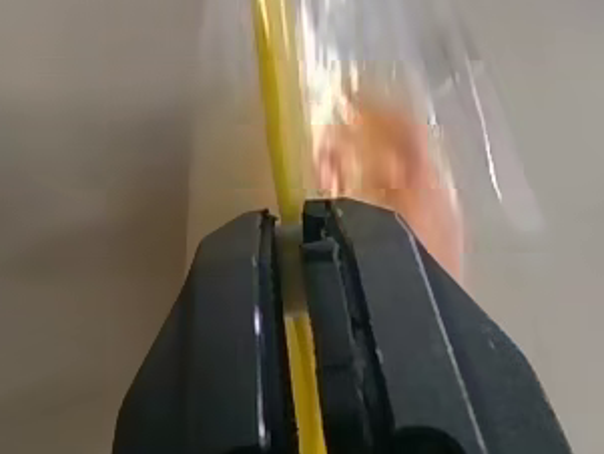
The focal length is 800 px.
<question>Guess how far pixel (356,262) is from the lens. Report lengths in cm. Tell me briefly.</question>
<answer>About 8 cm.</answer>
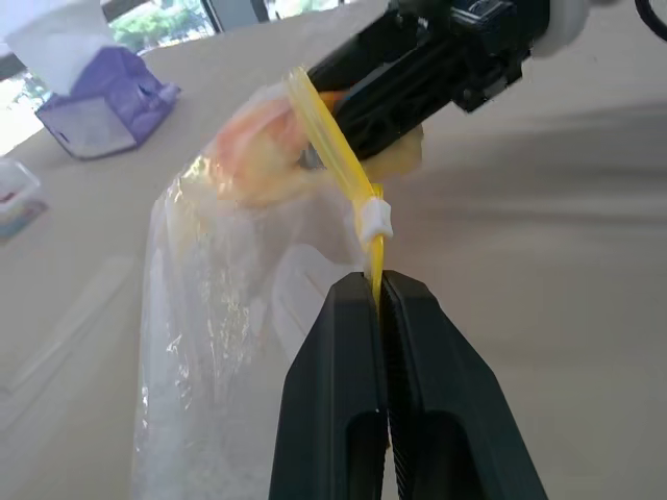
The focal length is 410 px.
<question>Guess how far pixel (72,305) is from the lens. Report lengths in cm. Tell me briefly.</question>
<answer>About 25 cm.</answer>
